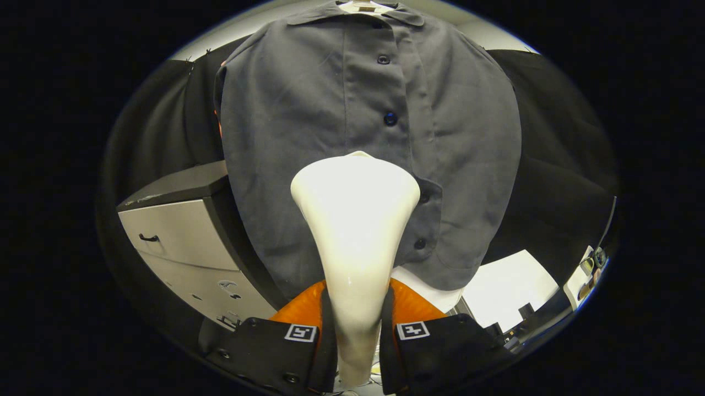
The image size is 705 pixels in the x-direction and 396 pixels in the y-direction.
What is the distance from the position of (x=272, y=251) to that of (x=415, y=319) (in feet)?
0.70

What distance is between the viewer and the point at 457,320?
58 millimetres

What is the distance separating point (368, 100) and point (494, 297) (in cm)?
75.9

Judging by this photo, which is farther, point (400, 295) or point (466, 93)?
point (466, 93)

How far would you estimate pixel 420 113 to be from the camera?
17.3 cm

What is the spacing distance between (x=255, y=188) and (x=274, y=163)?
0.04 metres

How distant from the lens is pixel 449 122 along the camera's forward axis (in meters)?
0.18

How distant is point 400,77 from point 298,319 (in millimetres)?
262

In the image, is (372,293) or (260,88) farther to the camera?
(260,88)

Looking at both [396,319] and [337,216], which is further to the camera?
[337,216]

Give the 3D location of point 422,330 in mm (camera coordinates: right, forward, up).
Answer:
(29, 56, -63)

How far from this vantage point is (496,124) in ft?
0.54

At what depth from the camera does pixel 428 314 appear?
0.07 metres

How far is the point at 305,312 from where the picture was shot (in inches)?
3.18

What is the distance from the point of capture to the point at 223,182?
19.7cm

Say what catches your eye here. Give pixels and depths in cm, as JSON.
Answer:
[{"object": "white garment steamer", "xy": [355, 220], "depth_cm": 11.3}, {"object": "dark grey button-up shirt", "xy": [308, 126], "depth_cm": 17.6}]

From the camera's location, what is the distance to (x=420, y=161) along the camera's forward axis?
19.1 centimetres

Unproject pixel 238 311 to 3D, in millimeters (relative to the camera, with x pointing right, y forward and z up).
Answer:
(-379, 377, -389)
